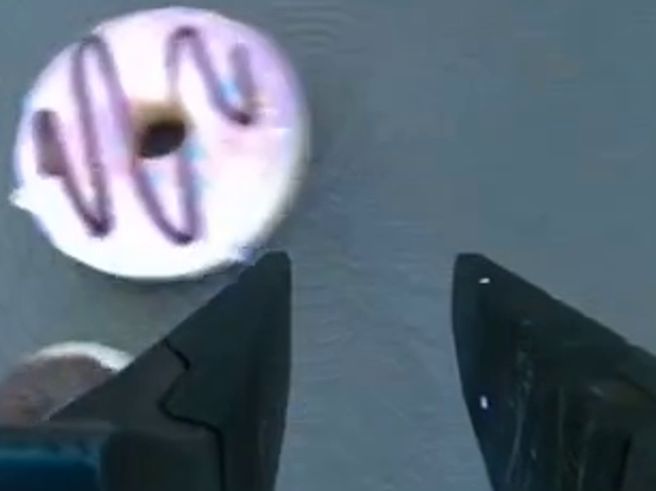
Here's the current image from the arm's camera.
**Question:** Could you check if the sprinkled donut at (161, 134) is to the left or right of the grey plate at (614, 112) in this image?
**Answer:** left

**Question:** Is the width of the sprinkled donut shorter than 10 cm? Reply YES or NO.
**Answer:** YES.

